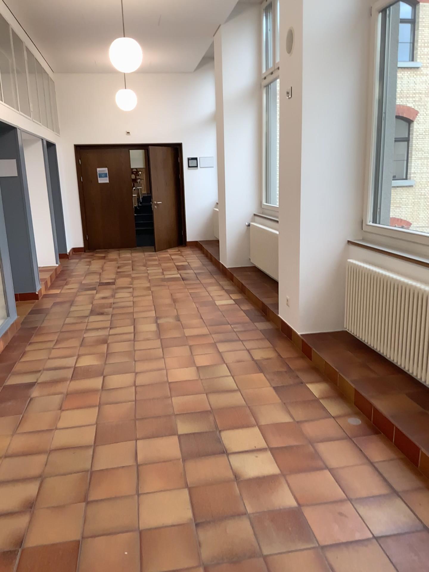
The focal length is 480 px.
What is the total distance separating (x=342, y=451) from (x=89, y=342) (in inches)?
108

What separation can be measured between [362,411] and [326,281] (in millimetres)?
1391

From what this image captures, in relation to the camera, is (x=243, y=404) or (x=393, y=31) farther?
(x=393, y=31)

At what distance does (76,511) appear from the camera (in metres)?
2.26

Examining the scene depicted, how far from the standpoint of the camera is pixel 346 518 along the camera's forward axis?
217 centimetres

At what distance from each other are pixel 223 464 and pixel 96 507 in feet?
2.29

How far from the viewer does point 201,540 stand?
81.1 inches

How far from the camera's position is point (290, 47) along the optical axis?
3906 mm

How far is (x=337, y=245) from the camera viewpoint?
4141mm

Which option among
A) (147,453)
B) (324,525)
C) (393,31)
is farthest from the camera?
(393,31)

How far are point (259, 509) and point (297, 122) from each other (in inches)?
118

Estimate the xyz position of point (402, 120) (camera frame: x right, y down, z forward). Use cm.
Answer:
(157, -133, 397)

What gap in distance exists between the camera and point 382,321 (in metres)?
3.48

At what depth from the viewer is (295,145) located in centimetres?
403

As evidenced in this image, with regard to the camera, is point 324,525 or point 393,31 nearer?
point 324,525

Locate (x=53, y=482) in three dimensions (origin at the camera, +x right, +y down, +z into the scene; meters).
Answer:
(-0.83, 1.06, 2.47)

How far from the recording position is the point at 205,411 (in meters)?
3.18

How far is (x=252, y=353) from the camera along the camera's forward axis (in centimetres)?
422

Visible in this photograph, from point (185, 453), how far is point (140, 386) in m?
0.97

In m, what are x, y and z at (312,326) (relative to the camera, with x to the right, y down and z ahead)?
(0.91, 0.42, 4.34)

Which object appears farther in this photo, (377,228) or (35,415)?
(377,228)

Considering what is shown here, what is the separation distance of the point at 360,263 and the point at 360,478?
1.76m

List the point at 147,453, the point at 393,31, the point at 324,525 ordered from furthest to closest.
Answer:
the point at 393,31 → the point at 147,453 → the point at 324,525
